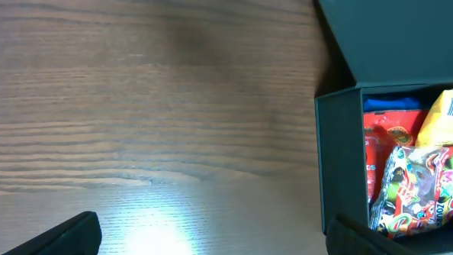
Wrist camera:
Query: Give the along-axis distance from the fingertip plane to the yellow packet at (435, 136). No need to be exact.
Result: 17 cm
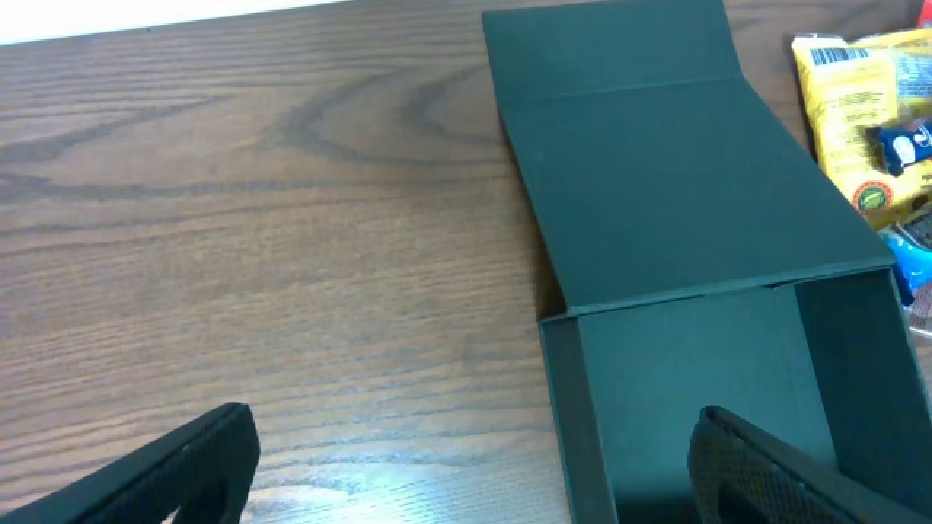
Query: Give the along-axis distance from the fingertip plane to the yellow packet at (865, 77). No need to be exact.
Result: 31 cm
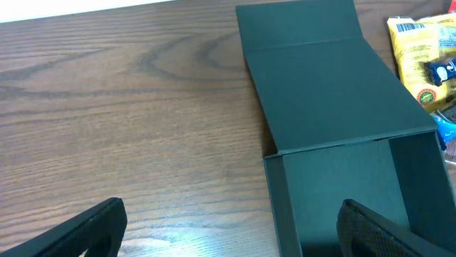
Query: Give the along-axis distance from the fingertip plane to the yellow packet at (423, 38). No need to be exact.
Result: 31 cm
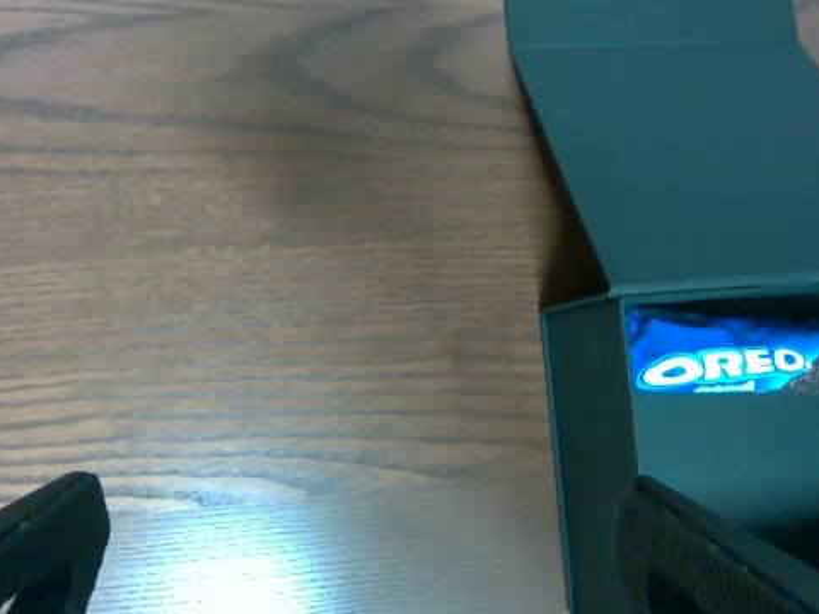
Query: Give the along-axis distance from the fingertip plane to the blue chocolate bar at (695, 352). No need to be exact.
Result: 18 cm
